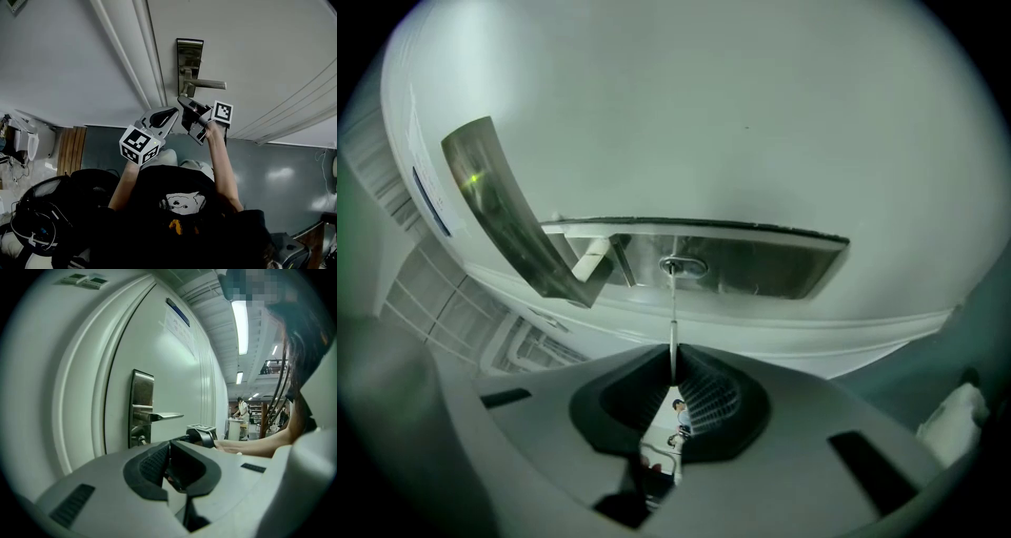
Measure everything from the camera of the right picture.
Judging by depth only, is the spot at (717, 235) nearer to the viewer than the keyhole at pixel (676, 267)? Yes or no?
yes
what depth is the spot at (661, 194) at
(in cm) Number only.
9.6
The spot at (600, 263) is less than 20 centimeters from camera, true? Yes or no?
yes
